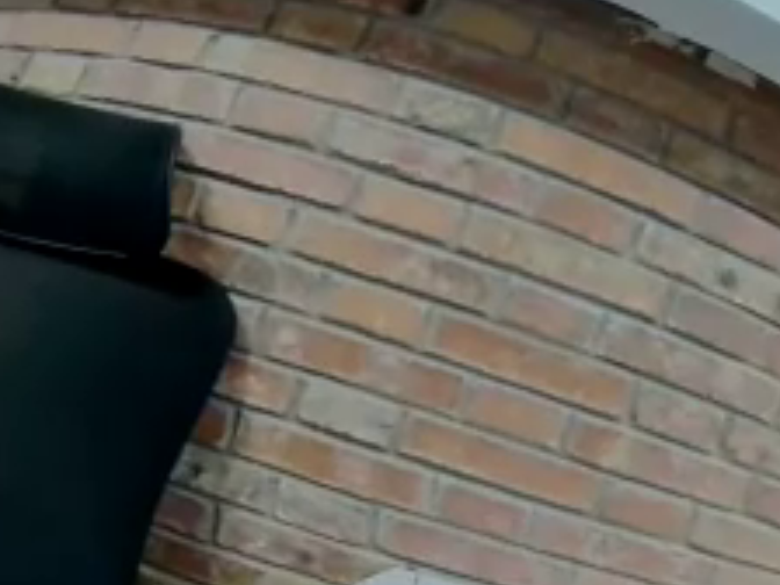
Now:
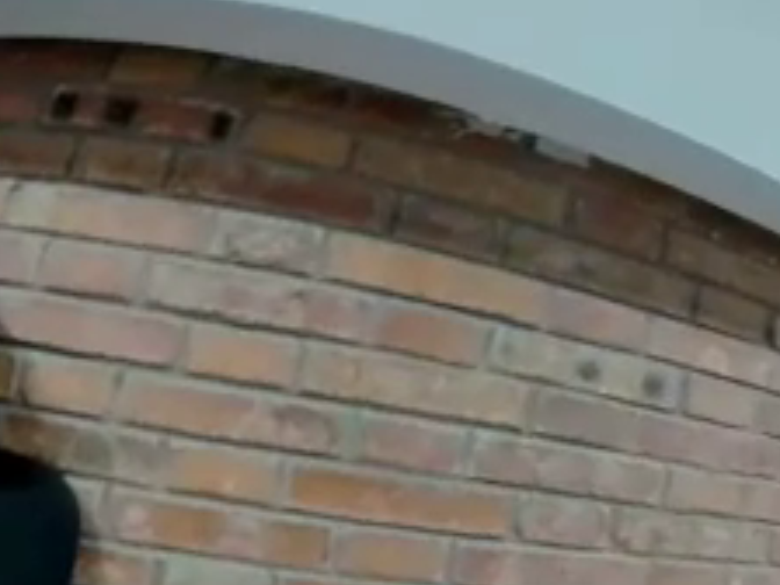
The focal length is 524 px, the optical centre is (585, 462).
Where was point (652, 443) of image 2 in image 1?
[776, 361]
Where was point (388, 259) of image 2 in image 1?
[556, 143]
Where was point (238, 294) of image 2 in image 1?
[414, 154]
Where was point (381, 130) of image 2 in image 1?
[564, 27]
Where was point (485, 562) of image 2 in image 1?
[599, 439]
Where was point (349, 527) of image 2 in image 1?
[481, 380]
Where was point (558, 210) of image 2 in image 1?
[721, 123]
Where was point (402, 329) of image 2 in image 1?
[560, 208]
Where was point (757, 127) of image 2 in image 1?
out of view
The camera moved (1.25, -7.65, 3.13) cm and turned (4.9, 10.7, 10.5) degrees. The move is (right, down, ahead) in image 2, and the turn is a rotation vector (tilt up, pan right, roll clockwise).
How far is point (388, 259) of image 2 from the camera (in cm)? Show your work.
Match in image 1: (556, 143)
Lens distortion: too large to triangulate
Estimated depth ≈ 49.9 cm
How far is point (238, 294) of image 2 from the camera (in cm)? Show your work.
Match in image 1: (414, 154)
Lens distortion: too large to triangulate
Estimated depth ≈ 44.9 cm
